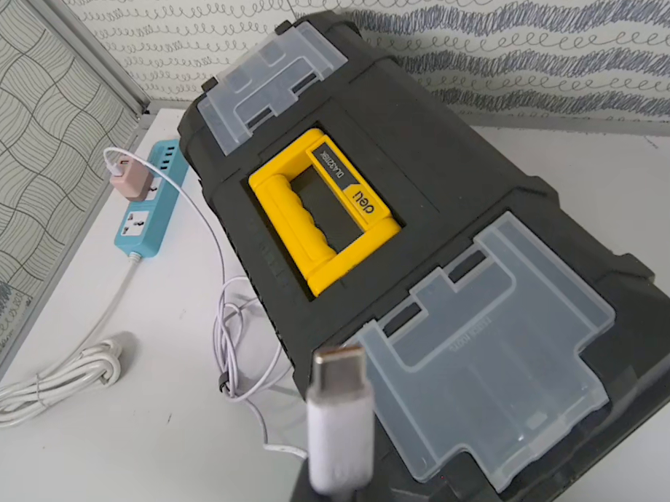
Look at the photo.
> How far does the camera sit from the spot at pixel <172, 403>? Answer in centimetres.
Roughly 53.9 centimetres.
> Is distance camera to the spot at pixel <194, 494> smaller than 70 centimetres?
yes
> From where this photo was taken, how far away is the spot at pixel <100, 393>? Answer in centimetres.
About 57.8 centimetres from the camera.
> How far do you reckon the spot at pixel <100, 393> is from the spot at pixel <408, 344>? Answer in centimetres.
Just about 44.1 centimetres.
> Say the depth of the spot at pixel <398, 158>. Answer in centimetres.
Around 34.2 centimetres.
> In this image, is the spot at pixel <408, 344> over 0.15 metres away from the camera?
yes
